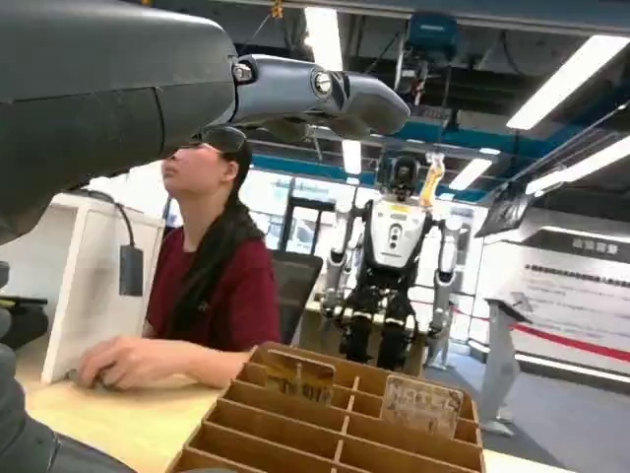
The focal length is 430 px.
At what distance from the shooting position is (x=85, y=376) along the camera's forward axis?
1.658 feet

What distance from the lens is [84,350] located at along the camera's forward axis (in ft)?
1.806

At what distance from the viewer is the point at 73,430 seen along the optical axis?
392 millimetres

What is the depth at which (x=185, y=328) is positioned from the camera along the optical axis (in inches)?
32.28

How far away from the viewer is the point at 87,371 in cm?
50.5

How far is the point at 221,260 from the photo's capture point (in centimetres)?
83.1

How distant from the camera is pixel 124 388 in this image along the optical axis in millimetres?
533

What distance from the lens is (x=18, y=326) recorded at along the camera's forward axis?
56.1cm

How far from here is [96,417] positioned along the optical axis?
435 mm
